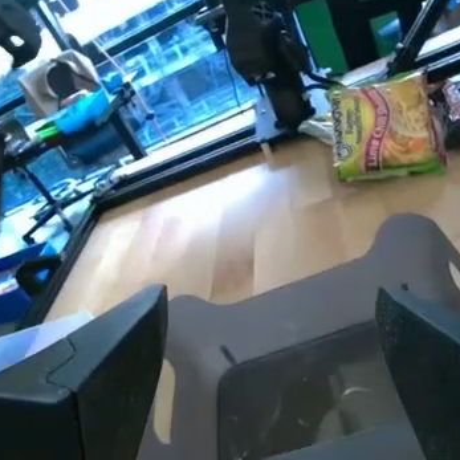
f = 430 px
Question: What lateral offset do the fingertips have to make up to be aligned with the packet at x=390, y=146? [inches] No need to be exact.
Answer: Something like 6 in to the right.

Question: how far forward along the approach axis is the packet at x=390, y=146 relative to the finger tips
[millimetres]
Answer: 344 mm in the pointing direction.

